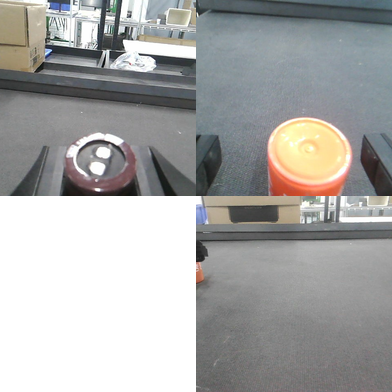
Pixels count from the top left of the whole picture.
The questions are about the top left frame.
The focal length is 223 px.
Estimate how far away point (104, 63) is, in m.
1.466
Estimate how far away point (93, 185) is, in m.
0.082
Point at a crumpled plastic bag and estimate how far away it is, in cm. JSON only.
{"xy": [134, 61], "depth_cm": 148.0}
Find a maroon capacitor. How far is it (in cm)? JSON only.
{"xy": [100, 160], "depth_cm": 9.0}
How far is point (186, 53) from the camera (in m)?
1.977
